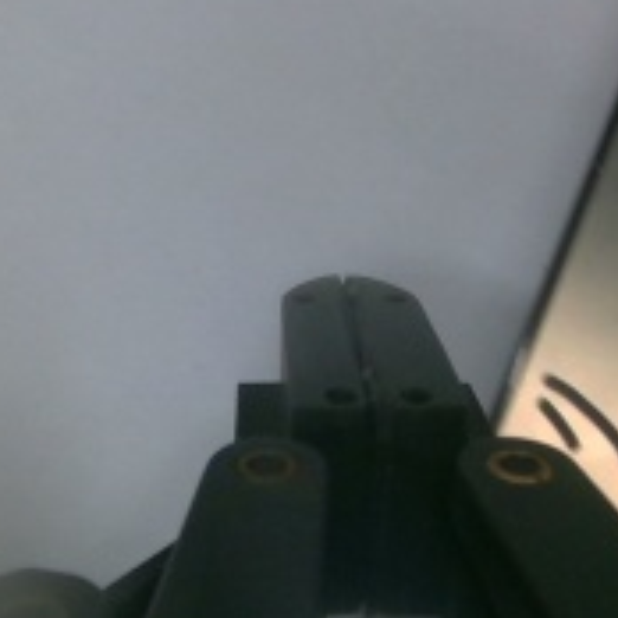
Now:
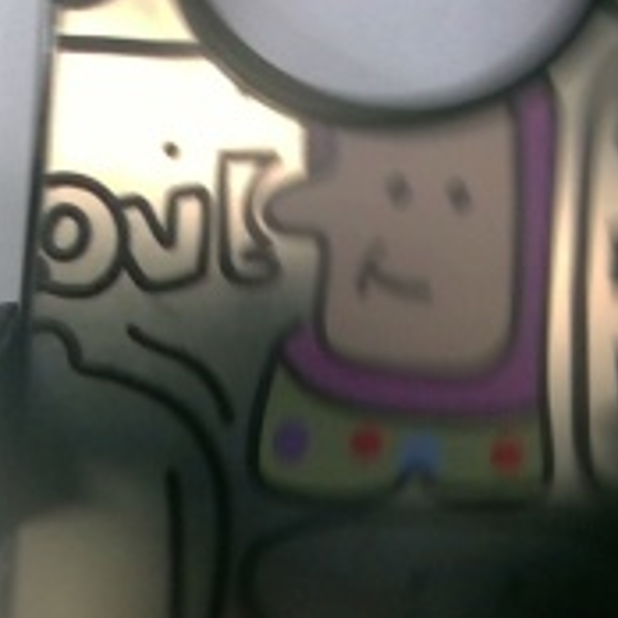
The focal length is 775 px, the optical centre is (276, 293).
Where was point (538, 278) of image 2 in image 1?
out of view
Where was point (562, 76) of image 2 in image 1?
out of view
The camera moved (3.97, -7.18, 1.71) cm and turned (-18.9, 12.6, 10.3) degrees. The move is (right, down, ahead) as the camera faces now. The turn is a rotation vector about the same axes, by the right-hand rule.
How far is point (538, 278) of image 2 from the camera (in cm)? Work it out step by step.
Same point in image 1: out of view, so can't triangulate
Estimated depth ≈ 7.6 cm
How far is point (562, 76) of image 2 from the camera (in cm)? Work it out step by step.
Same point in image 1: out of view, so can't triangulate
Estimated depth ≈ 7.8 cm
